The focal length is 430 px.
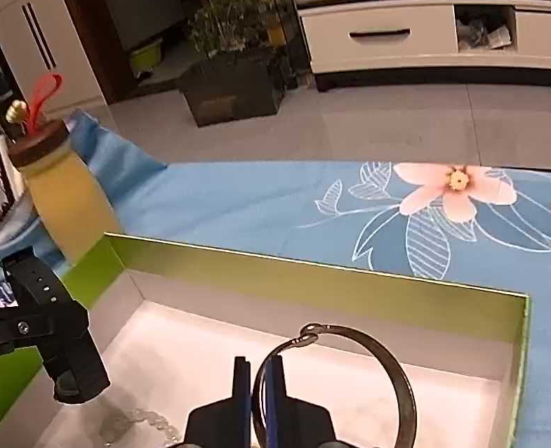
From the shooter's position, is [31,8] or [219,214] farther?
[31,8]

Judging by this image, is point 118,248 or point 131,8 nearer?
point 118,248

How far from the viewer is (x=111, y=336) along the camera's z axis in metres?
0.30

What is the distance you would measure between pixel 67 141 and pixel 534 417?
1.357 ft

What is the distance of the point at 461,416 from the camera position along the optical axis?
200 millimetres

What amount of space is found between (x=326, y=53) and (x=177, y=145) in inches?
28.19

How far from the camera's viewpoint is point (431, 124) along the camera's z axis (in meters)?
1.40

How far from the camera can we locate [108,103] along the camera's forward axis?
8.438ft

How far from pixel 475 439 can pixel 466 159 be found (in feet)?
3.78

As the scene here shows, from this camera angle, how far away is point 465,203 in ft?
1.11

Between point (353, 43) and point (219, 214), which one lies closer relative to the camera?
point (219, 214)

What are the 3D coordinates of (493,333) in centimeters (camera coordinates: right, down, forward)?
(10.8, 5.2, 18.8)

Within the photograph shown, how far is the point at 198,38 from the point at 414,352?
1886 mm

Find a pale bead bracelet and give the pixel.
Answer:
(148,424)

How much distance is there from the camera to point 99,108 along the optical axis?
2591 mm

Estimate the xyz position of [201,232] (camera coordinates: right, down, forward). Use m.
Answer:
(-0.069, 0.007, 0.397)

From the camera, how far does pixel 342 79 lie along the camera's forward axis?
1754 mm

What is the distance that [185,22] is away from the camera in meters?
3.40

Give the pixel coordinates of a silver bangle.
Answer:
(406, 400)
